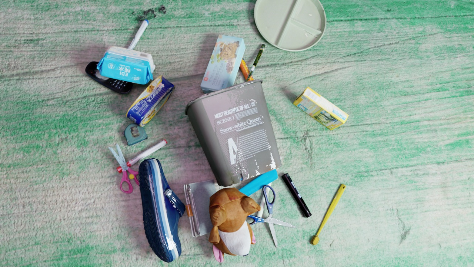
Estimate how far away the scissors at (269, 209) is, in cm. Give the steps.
Opposite edges: (265, 185), (277, 247)
Actual size across the line of sight ≈ 16.5 cm
Size in pixels = √((277 - 265)² + (247 - 185)²) = 63 px
Focal length ≈ 340 px
Depth = focal length · actual size / size in pixels = 340 · 16.5 / 63 = 89.0 cm
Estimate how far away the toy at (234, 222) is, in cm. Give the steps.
Opposite edges: (222, 188), (222, 261)
Actual size across the line of sight ≈ 17.4 cm
Size in pixels = 261 - 188 = 73 px
Depth = focal length · actual size / size in pixels = 340 · 17.4 / 73 = 81.0 cm
